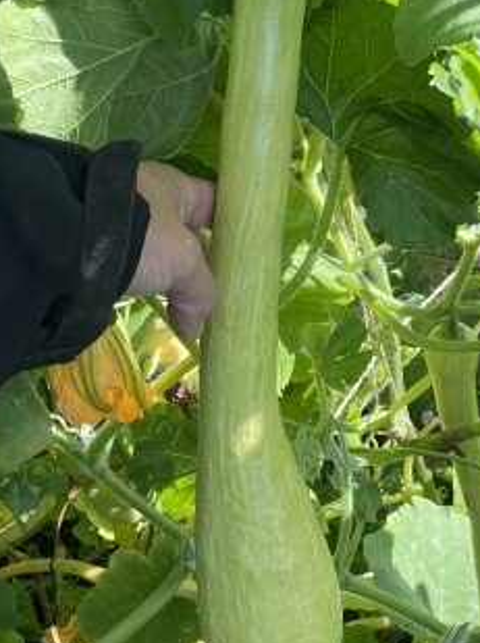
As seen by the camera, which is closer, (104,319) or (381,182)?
(104,319)

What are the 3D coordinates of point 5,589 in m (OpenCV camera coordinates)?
(-0.17, 0.20, 1.07)

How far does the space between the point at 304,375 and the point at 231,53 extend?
56 centimetres

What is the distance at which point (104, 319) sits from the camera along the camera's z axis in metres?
0.64

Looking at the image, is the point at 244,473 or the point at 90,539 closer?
the point at 244,473

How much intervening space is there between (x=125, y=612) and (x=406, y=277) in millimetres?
517

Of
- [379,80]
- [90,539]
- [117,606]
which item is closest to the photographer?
[379,80]

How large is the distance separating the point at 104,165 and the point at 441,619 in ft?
1.67

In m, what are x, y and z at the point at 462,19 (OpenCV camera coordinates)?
(0.10, -0.13, 0.60)

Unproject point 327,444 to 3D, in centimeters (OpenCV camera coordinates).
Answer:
(5, 8, 86)

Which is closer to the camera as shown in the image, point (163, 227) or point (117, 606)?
point (163, 227)

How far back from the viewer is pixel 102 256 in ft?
2.03

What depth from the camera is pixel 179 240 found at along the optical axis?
26.4 inches

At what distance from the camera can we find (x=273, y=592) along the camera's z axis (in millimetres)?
668

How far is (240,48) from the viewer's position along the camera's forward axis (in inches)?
25.5

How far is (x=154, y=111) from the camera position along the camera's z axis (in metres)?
0.73

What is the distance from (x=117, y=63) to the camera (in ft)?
2.40

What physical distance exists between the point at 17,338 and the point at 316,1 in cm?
26

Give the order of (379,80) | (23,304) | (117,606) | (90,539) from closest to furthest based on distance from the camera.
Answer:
1. (23,304)
2. (379,80)
3. (117,606)
4. (90,539)

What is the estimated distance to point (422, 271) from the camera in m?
1.13

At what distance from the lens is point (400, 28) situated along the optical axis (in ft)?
1.99

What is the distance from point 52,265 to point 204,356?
11 cm

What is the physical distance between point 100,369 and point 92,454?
17 centimetres
